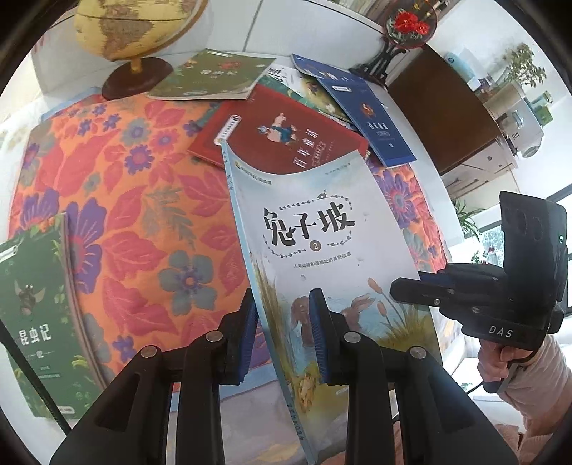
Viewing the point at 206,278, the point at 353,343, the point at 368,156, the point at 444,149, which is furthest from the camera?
the point at 444,149

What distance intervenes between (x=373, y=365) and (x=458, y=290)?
0.118 m

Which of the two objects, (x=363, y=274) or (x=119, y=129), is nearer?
(x=363, y=274)

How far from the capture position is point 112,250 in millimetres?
176

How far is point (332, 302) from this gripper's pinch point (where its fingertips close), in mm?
51

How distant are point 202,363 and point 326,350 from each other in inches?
1.85

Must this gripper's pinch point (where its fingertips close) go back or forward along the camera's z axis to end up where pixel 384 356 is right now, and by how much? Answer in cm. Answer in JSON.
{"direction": "back", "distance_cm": 6.0}

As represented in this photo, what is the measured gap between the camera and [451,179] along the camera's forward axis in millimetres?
619

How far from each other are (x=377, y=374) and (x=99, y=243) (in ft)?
0.843

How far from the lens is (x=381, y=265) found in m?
0.171

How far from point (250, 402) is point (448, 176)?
0.806m

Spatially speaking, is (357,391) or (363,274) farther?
(363,274)

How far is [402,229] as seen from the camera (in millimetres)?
328

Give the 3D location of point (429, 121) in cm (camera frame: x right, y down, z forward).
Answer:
(43.9, -35.2, 48.3)

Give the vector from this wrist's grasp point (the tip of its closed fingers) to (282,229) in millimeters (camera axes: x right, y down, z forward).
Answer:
(-1, -42, 49)

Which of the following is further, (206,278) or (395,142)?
(395,142)

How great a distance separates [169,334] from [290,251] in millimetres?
142

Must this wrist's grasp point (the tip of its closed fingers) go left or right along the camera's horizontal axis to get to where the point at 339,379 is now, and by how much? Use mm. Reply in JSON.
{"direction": "right", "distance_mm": 21}

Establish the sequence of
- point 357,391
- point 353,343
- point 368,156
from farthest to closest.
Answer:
point 368,156 → point 353,343 → point 357,391

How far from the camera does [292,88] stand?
32.8cm

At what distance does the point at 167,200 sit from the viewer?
21.4 cm

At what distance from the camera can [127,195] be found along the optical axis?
197 mm

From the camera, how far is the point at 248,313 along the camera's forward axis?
0.326 feet

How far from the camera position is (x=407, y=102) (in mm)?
516

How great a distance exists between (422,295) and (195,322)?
0.200m

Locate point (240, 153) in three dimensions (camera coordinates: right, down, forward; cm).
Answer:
(-5.3, -10.2, 24.9)

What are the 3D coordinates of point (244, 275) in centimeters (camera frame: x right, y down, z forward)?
(-4.1, 3.9, 22.2)
